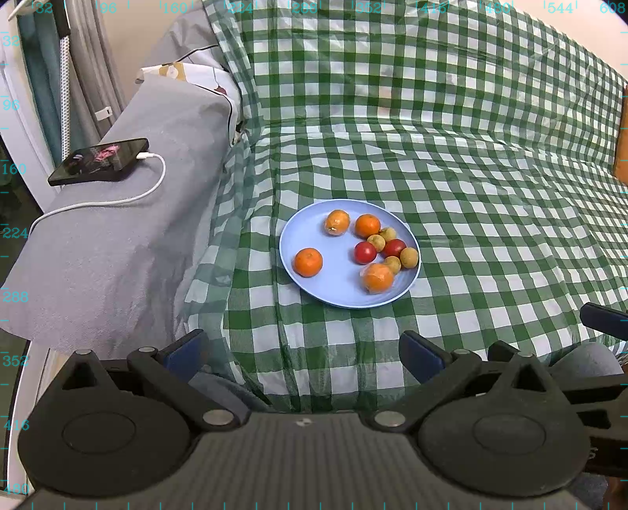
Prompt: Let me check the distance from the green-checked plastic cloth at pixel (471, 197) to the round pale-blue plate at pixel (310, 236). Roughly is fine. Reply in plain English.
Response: They're about 343 mm apart.

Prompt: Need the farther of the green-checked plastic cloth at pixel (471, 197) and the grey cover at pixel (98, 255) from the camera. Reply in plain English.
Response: The more distant is the green-checked plastic cloth.

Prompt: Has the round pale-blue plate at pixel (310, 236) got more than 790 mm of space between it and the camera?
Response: No

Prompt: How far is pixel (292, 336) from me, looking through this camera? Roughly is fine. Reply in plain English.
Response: The depth is 332 mm.

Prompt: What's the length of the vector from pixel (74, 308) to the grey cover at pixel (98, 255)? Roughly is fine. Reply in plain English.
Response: About 59 mm apart.

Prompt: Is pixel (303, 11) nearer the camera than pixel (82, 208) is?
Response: No

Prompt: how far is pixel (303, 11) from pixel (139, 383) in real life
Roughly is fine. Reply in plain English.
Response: That's roughly 730 mm.

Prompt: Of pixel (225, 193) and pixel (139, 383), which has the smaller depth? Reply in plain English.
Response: Pixel (139, 383) is closer.

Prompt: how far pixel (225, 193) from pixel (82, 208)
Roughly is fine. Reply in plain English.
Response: approx 253 mm

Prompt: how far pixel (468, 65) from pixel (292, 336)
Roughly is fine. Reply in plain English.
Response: That's roughly 761 mm.

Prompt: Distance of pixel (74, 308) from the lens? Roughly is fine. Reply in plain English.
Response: Roughly 196 mm.

